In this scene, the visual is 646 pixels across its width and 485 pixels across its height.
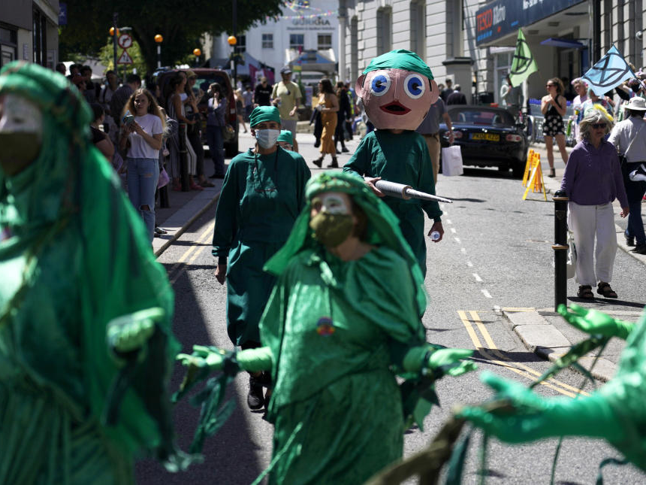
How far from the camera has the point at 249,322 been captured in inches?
250

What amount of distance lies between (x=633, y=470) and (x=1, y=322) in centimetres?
361

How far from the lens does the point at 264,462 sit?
5.54 metres

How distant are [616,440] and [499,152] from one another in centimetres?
1865

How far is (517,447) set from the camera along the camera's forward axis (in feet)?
19.1

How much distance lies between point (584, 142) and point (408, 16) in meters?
40.8

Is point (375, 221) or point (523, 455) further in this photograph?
point (523, 455)

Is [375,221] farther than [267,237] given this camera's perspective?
No

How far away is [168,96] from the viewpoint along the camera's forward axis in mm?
16650

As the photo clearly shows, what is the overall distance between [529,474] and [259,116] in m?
2.70

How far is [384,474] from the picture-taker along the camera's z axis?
118 inches

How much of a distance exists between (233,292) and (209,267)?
5.06m

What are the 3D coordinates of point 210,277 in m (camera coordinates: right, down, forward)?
(-1.15, 0.36, 10.90)

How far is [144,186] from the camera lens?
11351 mm

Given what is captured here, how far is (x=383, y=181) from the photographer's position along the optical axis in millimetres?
6870

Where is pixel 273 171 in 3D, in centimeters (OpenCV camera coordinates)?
(-30, -43, 639)

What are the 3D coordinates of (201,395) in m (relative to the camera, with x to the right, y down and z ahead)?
(-0.47, 0.59, 4.14)

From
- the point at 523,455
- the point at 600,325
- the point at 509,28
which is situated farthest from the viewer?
the point at 509,28

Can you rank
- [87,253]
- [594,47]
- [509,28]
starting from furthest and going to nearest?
[509,28]
[594,47]
[87,253]

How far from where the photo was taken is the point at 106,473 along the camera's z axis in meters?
3.16

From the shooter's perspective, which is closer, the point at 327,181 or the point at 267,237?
the point at 327,181

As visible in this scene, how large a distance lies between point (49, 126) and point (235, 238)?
3451mm

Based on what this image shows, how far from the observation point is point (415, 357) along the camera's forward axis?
3.85m
